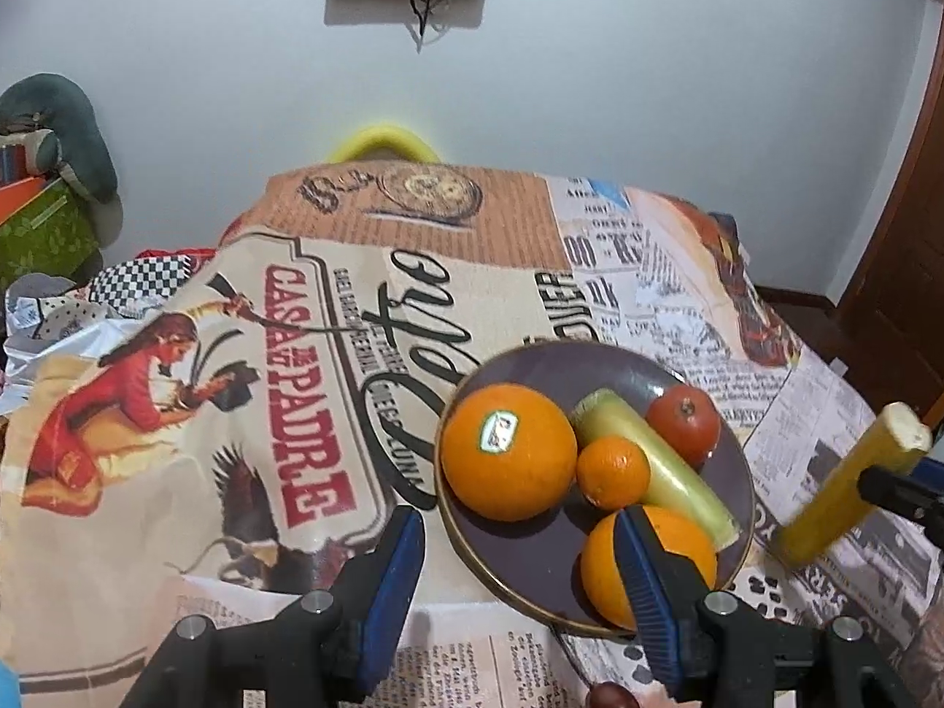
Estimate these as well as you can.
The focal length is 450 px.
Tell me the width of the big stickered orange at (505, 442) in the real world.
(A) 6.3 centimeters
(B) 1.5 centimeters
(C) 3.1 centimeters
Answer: A
